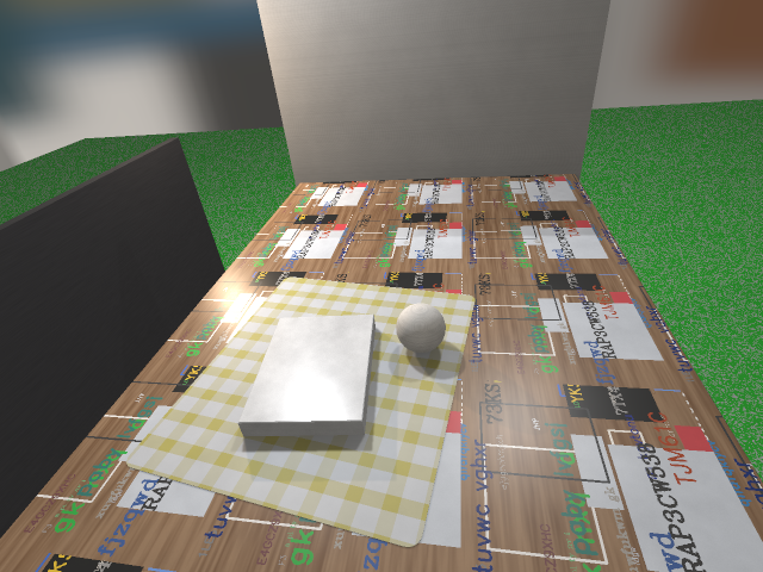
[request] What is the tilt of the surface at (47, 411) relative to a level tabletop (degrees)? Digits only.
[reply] 90
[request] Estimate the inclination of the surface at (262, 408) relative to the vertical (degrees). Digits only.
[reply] 90
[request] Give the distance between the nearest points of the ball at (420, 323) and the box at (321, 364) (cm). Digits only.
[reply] 2.9
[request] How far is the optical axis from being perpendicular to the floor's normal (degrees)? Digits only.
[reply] 34
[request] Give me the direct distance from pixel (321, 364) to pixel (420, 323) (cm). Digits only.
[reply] 11.6
